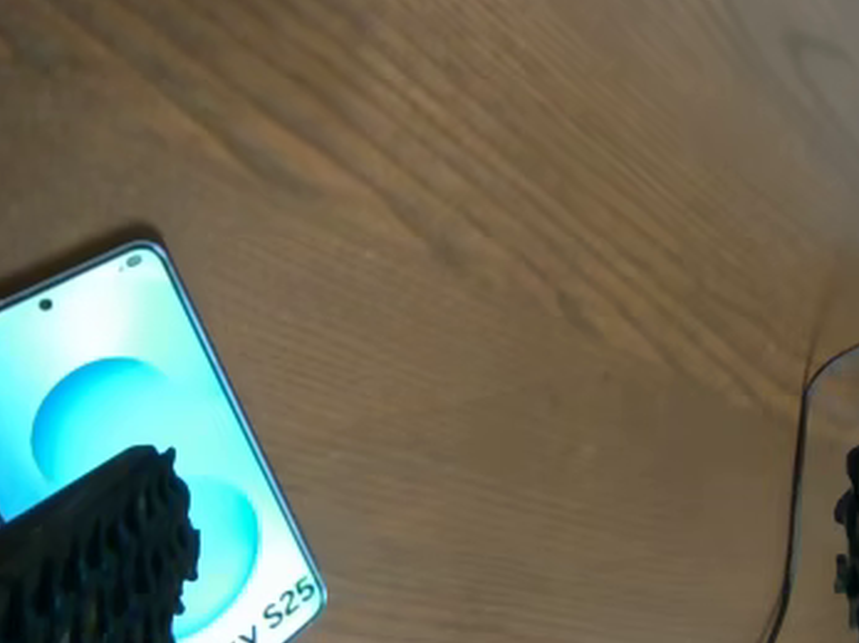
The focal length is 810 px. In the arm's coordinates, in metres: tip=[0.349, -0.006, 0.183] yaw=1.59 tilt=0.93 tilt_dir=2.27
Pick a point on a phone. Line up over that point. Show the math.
Phone: pixel (70, 377)
Where the gripper would land: (48, 360)
Error right in the image ≈ 0.005 m
Error up in the image ≈ -0.005 m
Image right, in the arm's axes = (cos(yaw), sin(yaw)) = (cos(1.59), sin(1.59)) = (-0.019, 1.000)
Image up, in the arm's axes = (-sin(yaw), cos(yaw)) = (-1.000, -0.019)
Move = error right × image right + error up × image up = 0.005 × (-0.019, 1.000) + (-0.005) × (-1.000, -0.019) = (0.005, 0.005) m
Goal = tip + move = (0.349, -0.006) + (0.005, 0.005) = (0.354, -0.001) m
Distance to move = √(0.005² + 0.005²) = 0.007 m
Lined up to begin with (within 0.02 m)? 0.007 < 0.02, so yes
